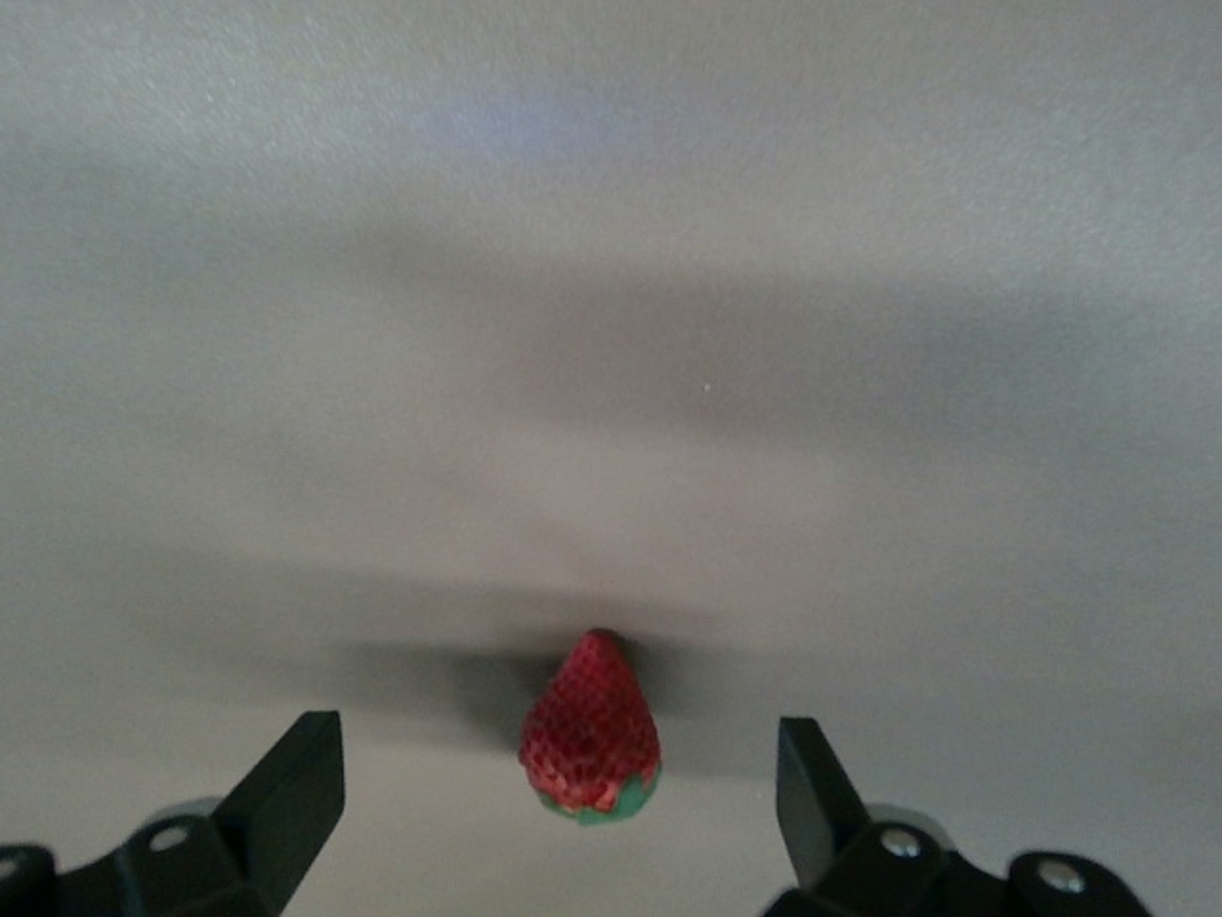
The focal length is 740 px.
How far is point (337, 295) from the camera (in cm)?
14.6
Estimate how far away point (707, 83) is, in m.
0.133
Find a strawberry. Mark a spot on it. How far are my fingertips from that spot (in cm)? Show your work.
Where the fingertips would meet: at (567, 730), depth: about 16.4 cm
Strawberry: at (590, 734), depth: about 15.4 cm
Ahead = object depth - fingertip depth = 15.4 - 16.4 = -1.0 cm
Right of the fingertips: about 0.6 cm
Down from the fingertips: about -0.3 cm
Distance = sqrt(ahead^2 + right^2 + down^2) = sqrt((-1.0)^2 + 0.6^2 + (-0.3)^2) = 1.2 cm
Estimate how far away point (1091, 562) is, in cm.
16.4
